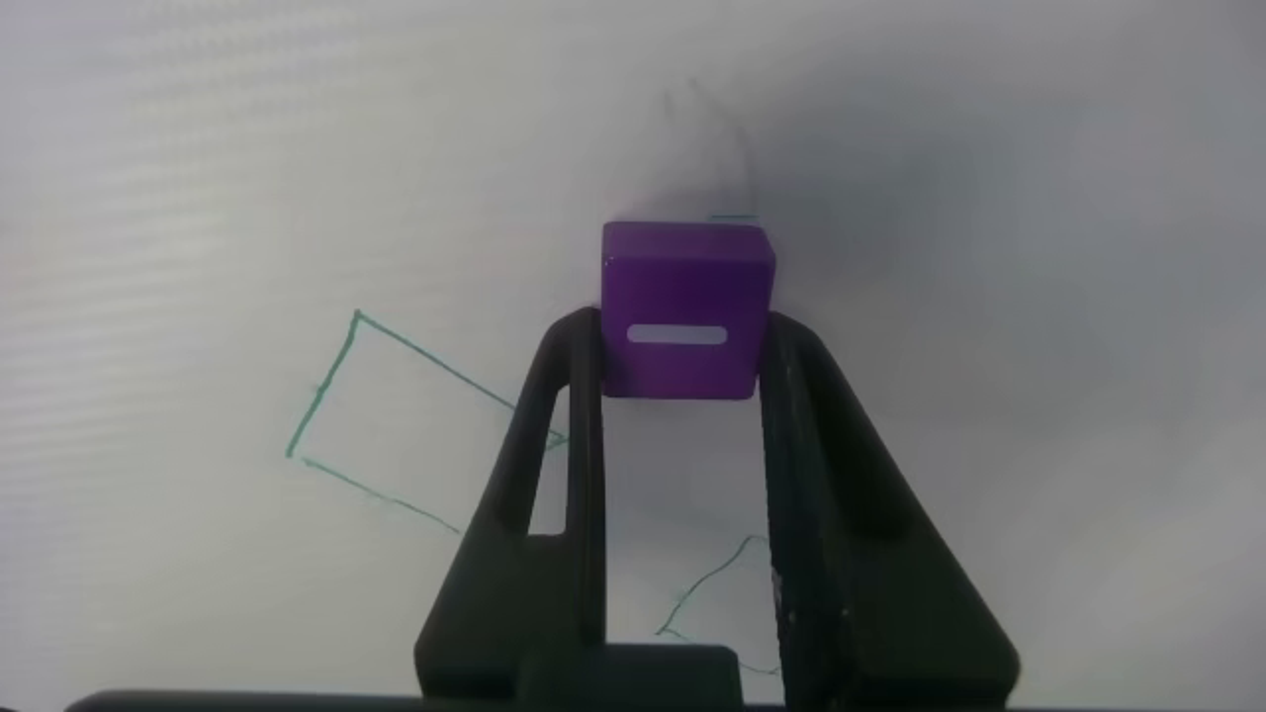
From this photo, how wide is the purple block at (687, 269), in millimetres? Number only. 29
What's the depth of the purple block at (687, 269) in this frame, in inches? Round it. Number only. 4
